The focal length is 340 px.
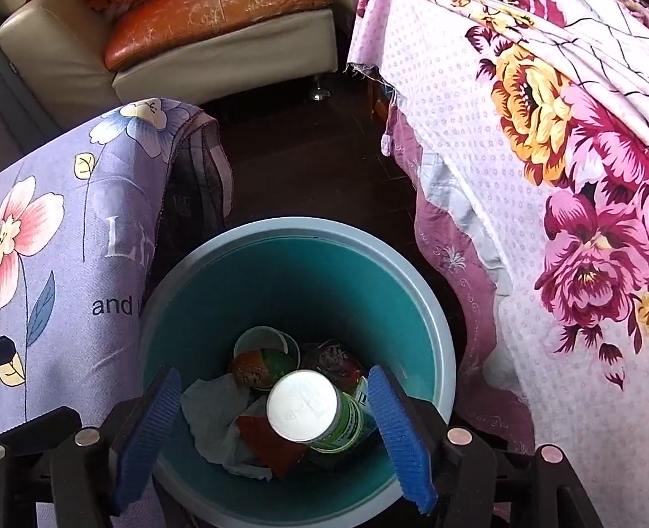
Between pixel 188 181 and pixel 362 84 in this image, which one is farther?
pixel 362 84

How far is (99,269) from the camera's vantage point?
19.5 centimetres

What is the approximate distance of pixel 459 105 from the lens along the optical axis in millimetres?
318

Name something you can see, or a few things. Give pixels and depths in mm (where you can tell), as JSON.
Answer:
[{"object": "pink floral cover", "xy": [587, 174]}, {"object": "teal trash bin", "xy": [439, 348], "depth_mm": 218}, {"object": "orange-green cup", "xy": [261, 367], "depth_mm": 338}, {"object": "crumpled tissue", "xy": [213, 409], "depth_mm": 303}]

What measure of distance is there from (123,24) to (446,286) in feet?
3.800

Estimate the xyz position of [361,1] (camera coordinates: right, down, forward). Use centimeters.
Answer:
(8.3, -45.7, 47.1)

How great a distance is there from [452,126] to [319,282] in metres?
0.229

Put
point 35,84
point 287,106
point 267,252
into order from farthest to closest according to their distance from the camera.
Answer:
point 287,106, point 35,84, point 267,252

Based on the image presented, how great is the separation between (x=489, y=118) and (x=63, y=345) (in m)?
0.397

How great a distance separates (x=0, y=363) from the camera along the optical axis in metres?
0.137

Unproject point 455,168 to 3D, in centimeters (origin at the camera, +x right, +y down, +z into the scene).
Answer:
(15.3, -11.0, 36.7)

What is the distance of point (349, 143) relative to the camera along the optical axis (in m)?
0.950

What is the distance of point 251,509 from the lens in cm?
18.6

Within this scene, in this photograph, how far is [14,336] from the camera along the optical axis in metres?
0.176

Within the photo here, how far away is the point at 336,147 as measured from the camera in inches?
37.25

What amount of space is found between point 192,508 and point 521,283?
1.109 feet

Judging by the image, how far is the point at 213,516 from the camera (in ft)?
0.542

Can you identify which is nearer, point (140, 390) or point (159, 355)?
point (140, 390)
